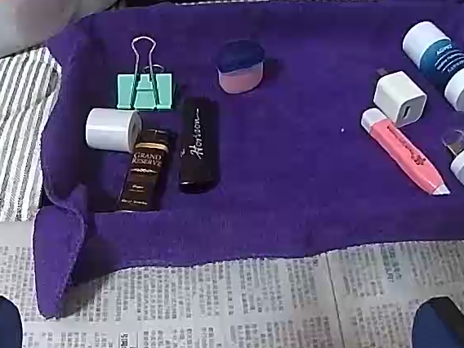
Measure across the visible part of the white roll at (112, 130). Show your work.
True span ~ 3.7 cm
Opposite edges: (85, 128), (139, 132)
Span in the image = sqrt((139 - 85)**2 + (132 - 128)**2) = 54 px
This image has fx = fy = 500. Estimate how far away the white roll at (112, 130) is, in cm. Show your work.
Distance = focal length * true span / span in the image = 500 * 3.7 / 54 = 34.3 cm
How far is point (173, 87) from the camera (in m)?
0.372
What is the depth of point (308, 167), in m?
0.329
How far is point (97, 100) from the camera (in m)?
0.367
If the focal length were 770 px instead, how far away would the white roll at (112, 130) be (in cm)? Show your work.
Distance = focal length * true span / span in the image = 770 * 3.7 / 54 = 52.8 cm
